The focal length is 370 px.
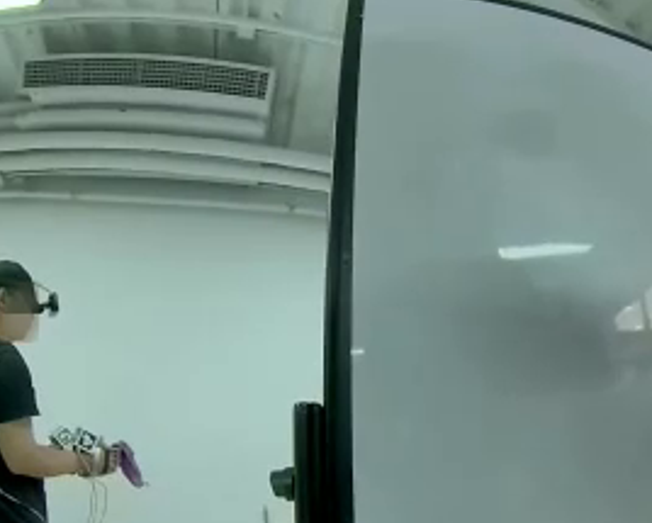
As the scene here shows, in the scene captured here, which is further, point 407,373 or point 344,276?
point 344,276

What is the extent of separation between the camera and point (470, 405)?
235 mm

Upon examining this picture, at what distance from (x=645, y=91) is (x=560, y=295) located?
379mm

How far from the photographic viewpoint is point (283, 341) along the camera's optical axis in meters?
2.088

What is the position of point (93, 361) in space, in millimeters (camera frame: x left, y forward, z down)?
(1305, 1895, 488)

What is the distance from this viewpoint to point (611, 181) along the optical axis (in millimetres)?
315

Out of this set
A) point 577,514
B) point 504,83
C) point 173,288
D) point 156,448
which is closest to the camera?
point 577,514

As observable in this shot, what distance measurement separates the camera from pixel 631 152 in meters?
0.333

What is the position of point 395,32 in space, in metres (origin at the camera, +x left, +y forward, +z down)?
(-0.070, 0.415, -0.274)

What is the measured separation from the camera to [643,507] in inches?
7.19

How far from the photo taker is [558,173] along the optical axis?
319 mm

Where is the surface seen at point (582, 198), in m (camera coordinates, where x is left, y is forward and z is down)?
(-0.242, 0.306, -0.073)

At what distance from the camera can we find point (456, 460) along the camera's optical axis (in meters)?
0.219

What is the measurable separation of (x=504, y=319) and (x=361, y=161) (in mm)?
184

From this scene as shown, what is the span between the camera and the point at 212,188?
7.476 ft

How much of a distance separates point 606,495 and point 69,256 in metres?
2.583

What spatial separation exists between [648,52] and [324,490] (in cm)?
74.1

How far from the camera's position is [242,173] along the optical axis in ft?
6.760

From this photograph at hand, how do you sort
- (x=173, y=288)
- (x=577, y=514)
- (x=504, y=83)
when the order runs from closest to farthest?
(x=577, y=514), (x=504, y=83), (x=173, y=288)

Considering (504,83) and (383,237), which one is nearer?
(383,237)

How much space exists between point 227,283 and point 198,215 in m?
0.470

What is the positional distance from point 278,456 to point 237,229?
134.0cm
